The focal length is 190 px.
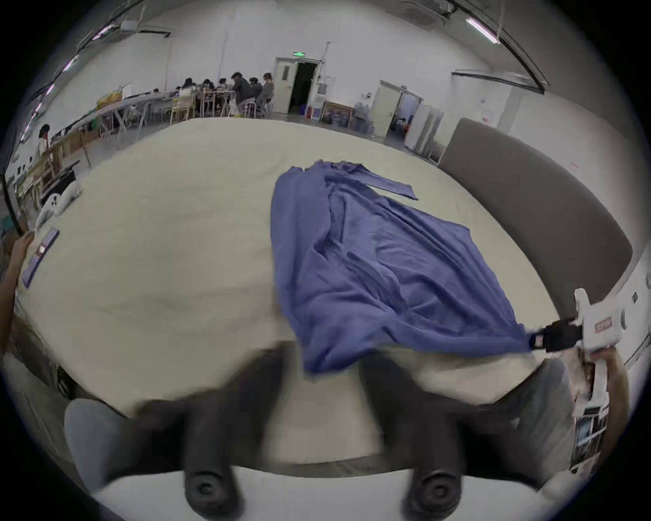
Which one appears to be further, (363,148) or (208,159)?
(363,148)

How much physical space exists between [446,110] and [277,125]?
8206 millimetres

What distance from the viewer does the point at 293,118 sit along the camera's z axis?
15.668 ft

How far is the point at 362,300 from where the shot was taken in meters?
0.187

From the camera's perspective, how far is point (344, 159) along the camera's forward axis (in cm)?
60.9

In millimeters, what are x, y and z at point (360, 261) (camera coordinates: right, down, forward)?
(48, 0, 261)

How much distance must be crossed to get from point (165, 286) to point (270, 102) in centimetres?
663.1

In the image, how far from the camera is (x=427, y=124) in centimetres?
481.4

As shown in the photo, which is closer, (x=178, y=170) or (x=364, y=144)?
(x=178, y=170)

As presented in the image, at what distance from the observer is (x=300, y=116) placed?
539.3 centimetres

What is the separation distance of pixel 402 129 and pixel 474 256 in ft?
28.986

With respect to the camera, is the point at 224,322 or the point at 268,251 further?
the point at 268,251

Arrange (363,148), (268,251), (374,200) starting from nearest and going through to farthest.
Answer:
(268,251) → (374,200) → (363,148)

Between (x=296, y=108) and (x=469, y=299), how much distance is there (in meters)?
7.901

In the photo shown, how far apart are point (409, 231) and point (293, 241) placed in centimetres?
23.6

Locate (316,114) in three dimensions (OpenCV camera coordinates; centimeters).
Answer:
(-31.6, -496.4, 527.9)

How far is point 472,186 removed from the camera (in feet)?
3.159

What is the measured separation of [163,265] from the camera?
185mm

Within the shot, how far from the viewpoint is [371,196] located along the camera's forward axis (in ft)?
1.325

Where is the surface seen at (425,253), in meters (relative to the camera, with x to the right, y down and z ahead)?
(0.184, -0.014, 0.327)

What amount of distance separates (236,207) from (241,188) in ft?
0.224

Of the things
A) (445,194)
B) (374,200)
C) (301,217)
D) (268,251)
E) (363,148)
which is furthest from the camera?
(363,148)

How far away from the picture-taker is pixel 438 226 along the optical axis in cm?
42.1
